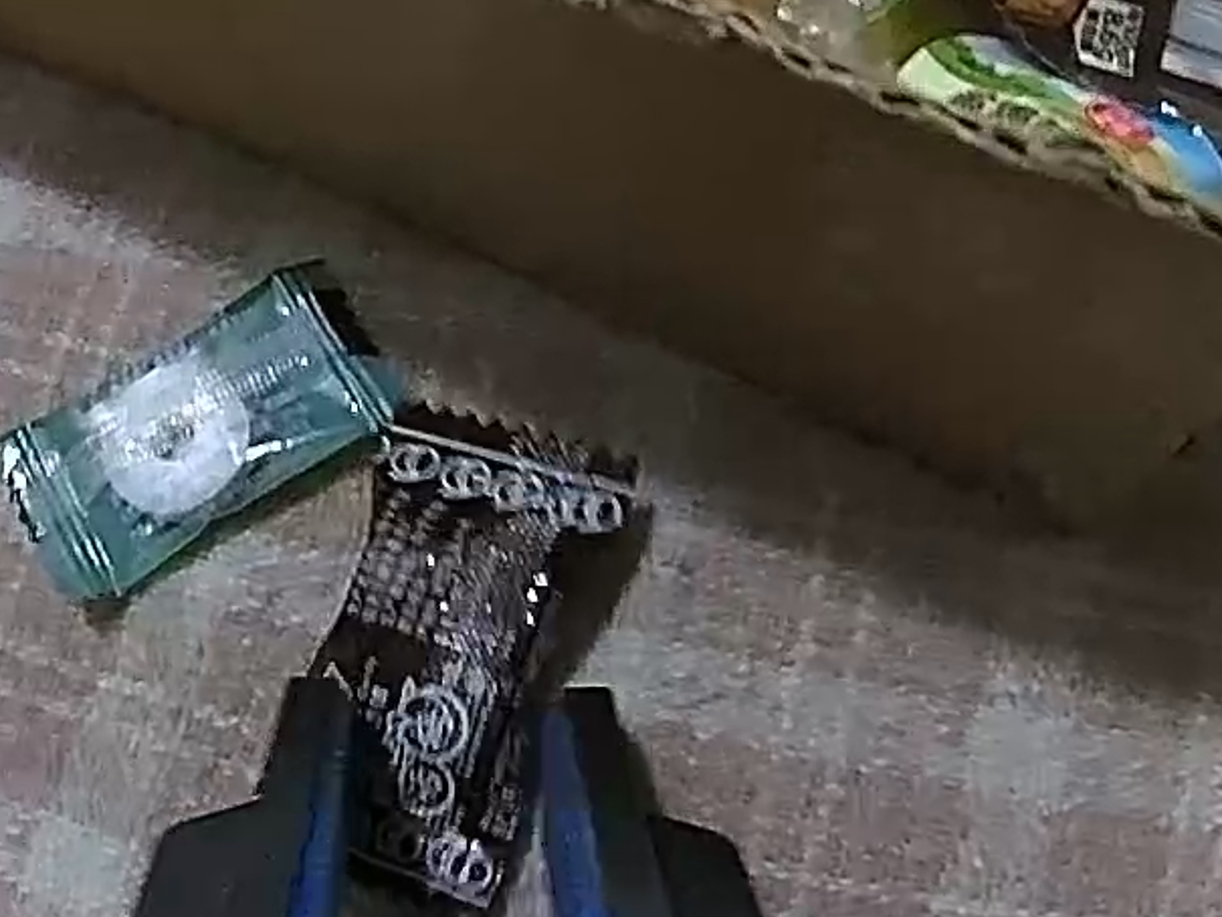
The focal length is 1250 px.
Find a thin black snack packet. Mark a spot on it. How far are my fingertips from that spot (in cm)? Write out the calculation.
Where the fingertips would meet: pixel (441, 748), depth: about 12.9 cm
Thin black snack packet: pixel (487, 520), depth: about 13.3 cm
Ahead = object depth - fingertip depth = 13.3 - 12.9 = 0.4 cm
Right of the fingertips: about 0.5 cm
Down from the fingertips: about -2.4 cm
Straight-line distance = sqrt(ahead^2 + right^2 + down^2) = sqrt(0.4^2 + 0.5^2 + (-2.4)^2) = 2.5 cm
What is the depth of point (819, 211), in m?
0.094
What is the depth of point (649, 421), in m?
0.140
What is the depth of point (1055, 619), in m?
0.124
